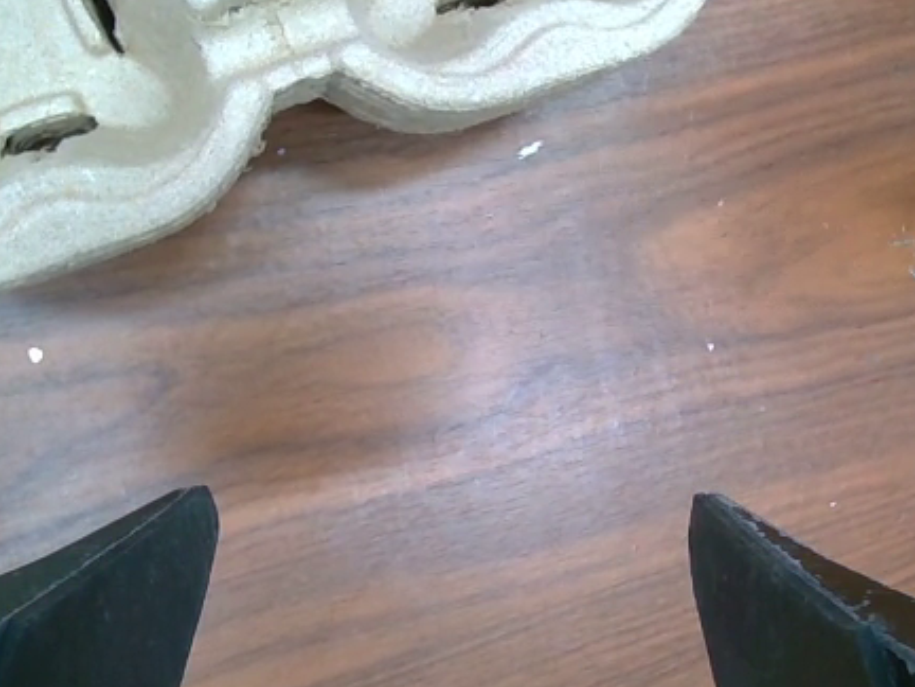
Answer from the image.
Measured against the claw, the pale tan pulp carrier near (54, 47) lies left.
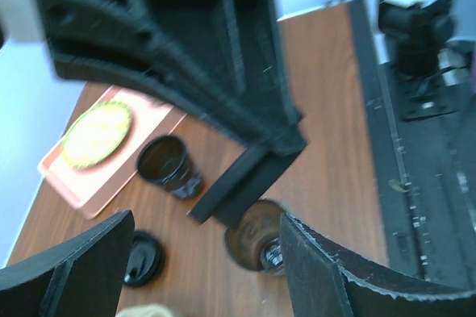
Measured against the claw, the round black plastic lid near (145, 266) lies left.
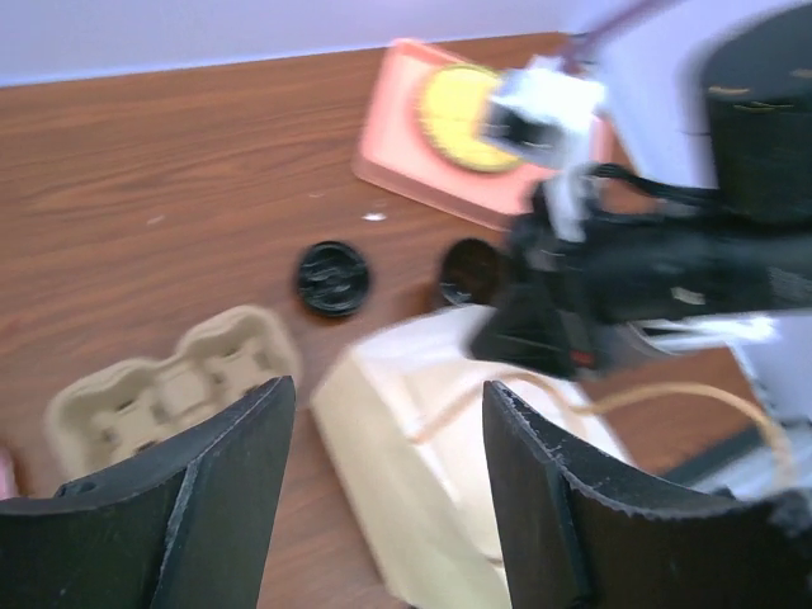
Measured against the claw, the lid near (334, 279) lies left.
